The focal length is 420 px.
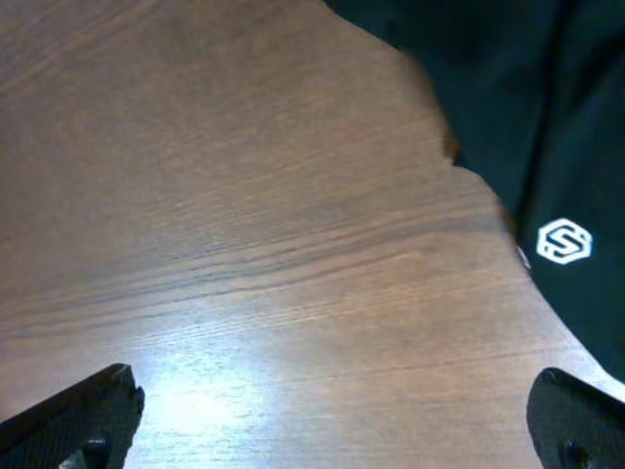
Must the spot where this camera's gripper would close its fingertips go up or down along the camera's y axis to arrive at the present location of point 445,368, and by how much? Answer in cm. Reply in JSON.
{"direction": "down", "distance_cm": 4.7}

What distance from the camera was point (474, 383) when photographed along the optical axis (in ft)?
0.827

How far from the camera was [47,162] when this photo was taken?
11.94 inches

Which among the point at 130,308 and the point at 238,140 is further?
the point at 130,308

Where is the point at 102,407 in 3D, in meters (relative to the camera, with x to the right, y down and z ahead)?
(-0.040, 0.033, 0.083)

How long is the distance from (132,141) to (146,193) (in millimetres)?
34

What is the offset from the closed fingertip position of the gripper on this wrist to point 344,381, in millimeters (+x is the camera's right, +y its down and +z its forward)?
(17, 64, 188)

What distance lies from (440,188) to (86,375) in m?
0.332

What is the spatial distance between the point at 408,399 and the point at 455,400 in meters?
0.029

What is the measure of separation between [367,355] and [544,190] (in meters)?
0.147

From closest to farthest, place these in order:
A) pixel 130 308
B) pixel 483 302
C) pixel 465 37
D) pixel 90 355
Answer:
pixel 465 37, pixel 483 302, pixel 130 308, pixel 90 355

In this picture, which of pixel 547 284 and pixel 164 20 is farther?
pixel 164 20

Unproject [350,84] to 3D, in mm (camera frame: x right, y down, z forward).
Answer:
(20, -78, 219)

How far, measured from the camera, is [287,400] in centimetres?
30.4

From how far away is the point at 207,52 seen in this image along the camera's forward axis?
0.782ft

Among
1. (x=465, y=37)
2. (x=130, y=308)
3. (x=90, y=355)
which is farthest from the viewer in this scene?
(x=90, y=355)

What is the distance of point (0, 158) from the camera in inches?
12.48

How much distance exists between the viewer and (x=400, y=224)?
0.769 feet

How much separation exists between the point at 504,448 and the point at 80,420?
0.268 m

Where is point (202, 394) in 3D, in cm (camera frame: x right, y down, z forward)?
(-8.4, 12.3, 33.0)

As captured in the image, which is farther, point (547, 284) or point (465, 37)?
point (547, 284)

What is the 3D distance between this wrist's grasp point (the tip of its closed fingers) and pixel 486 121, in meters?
0.134

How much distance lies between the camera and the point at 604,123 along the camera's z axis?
16.1 centimetres

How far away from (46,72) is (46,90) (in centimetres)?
1.2

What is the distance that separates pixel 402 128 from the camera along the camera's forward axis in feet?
0.712

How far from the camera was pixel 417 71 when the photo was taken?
0.676ft

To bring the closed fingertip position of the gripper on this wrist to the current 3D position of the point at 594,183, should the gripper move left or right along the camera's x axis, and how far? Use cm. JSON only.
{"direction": "right", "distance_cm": 11.5}
